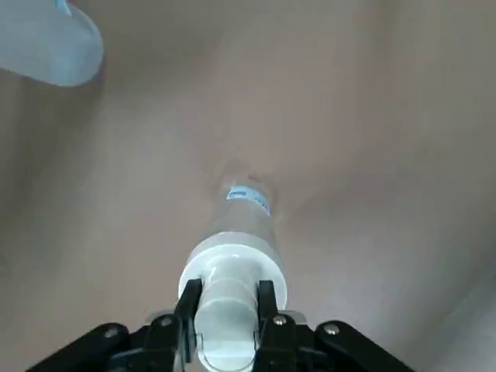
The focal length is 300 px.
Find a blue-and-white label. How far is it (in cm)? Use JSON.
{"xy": [238, 191], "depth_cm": 30.2}
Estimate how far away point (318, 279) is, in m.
0.423
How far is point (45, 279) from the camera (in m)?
0.386
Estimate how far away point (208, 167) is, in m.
0.380
